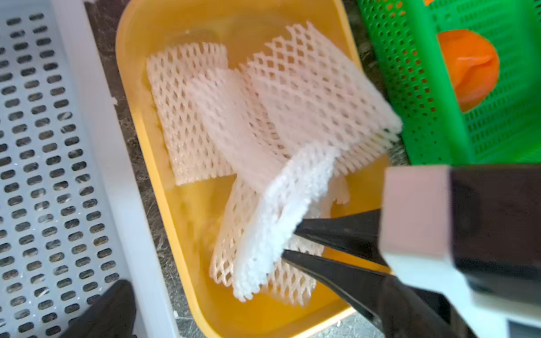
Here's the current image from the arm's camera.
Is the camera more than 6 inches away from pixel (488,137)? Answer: Yes
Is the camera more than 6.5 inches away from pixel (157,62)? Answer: Yes
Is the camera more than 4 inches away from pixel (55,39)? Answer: Yes
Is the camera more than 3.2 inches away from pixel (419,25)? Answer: Yes
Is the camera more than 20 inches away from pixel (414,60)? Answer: No
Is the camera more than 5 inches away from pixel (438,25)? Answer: Yes
